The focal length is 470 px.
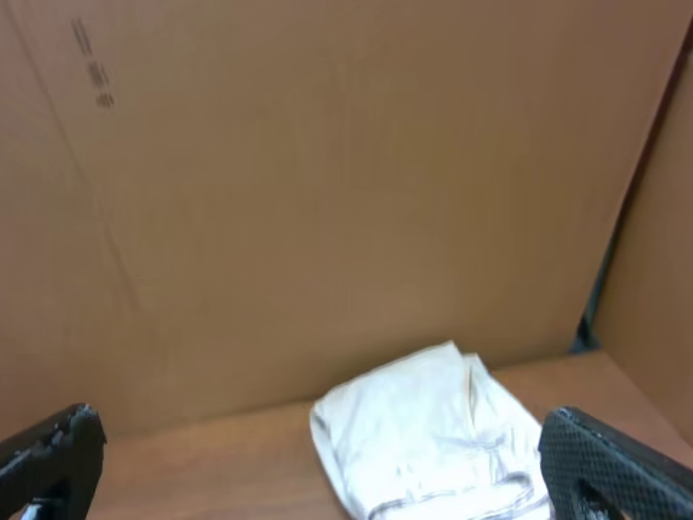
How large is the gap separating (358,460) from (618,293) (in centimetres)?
47.8

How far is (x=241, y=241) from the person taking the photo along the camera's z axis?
562 mm

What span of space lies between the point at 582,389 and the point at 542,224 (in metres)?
0.29

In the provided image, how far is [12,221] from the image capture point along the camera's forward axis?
0.49 meters

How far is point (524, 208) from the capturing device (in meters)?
0.63

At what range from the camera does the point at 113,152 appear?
18.27 inches

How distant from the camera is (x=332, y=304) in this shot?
654 millimetres

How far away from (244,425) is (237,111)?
1.615 feet

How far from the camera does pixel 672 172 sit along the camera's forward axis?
1.961 ft

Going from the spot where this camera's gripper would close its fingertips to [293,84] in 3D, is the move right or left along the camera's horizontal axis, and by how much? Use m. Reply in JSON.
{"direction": "left", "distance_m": 0.048}

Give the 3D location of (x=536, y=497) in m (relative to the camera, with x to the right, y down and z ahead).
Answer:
(0.205, 0.258, 0.518)

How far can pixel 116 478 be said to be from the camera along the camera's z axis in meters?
0.67

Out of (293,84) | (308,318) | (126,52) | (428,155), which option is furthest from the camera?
(308,318)

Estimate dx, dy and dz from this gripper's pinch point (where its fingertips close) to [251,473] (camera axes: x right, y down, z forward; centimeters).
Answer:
(-13.0, 27.0, 56.8)

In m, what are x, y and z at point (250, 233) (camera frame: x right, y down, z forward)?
(-0.116, -0.032, 0.558)

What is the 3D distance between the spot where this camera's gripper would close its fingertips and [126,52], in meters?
0.44

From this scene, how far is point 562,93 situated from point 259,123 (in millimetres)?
341

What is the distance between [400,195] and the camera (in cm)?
57.0

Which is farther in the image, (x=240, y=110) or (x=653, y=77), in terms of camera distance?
(x=653, y=77)

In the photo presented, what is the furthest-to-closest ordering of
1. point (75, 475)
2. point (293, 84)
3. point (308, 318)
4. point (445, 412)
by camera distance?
point (308, 318)
point (445, 412)
point (293, 84)
point (75, 475)

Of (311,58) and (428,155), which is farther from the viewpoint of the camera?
(428,155)

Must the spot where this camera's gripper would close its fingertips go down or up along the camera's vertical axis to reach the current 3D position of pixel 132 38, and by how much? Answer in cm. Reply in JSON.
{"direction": "up", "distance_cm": 23.4}

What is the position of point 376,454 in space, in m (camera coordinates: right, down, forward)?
(0.035, 0.235, 0.569)

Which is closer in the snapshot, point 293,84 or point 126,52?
point 126,52

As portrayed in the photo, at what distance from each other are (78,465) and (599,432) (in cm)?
9.2

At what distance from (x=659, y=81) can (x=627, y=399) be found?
1.485 ft

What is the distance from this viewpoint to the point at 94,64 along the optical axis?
0.41 m
